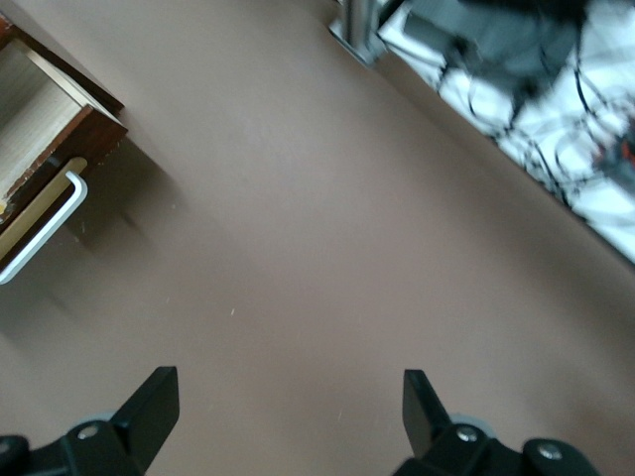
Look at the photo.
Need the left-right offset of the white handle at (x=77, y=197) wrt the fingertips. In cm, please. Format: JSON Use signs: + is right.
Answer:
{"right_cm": -27.2}
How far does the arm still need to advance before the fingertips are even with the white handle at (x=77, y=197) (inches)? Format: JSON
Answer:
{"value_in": 11.7}
